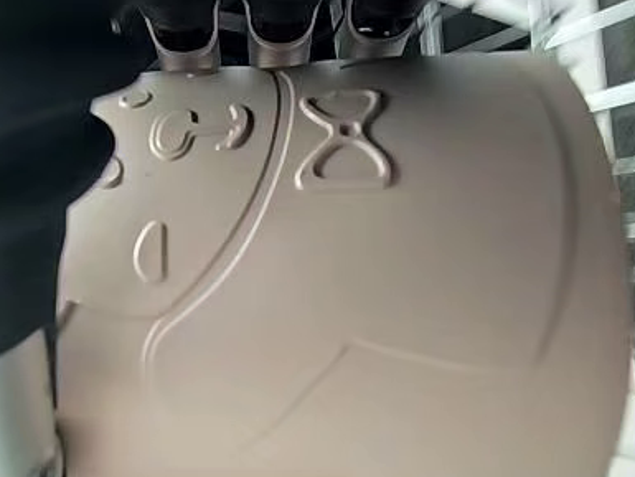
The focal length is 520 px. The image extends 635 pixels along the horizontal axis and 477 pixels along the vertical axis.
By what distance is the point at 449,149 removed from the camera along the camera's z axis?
0.316ft

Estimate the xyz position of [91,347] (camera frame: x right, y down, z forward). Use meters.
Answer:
(-0.039, 0.019, 0.086)

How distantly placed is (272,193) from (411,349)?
3.5 centimetres

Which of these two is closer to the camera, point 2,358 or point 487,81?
point 2,358

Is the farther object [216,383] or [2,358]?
[216,383]

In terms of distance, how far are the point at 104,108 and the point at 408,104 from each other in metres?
0.062

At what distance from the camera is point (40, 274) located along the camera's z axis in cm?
6.3

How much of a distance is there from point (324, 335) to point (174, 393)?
0.027m

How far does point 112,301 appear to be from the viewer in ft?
0.285

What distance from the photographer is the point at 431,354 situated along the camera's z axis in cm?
8.9

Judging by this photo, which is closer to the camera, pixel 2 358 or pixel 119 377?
pixel 2 358

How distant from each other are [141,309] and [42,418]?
22 mm

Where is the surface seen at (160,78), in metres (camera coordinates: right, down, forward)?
(-0.034, -0.035, 0.108)

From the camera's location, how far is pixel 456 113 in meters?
0.100

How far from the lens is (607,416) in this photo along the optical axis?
9.3 cm

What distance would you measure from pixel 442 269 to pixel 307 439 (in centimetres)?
3.7

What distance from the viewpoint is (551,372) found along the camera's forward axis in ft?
0.297

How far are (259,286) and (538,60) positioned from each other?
7.3 cm

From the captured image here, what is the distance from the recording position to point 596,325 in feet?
0.299

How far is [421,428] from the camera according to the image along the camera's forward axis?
0.299 ft

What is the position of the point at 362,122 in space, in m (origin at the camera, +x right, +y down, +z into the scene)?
(0.008, -0.022, 0.099)
